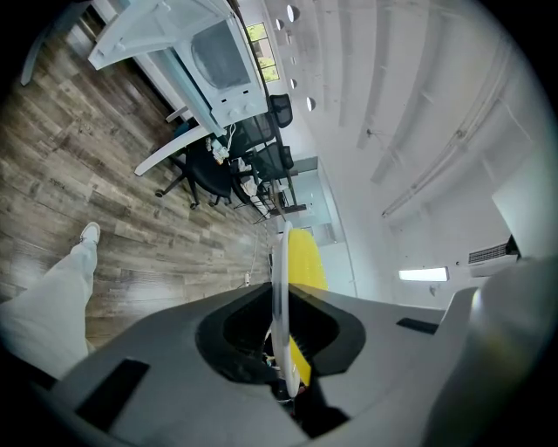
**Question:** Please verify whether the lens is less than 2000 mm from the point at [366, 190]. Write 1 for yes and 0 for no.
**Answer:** 0

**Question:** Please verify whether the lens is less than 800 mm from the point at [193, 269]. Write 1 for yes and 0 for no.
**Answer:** 0

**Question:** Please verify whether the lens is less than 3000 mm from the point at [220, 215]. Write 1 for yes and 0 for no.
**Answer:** 1

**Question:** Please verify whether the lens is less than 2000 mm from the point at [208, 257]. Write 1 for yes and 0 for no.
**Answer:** 1

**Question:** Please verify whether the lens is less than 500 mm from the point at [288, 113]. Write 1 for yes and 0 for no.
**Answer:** 0

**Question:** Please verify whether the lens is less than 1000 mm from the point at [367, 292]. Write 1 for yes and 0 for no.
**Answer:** 0

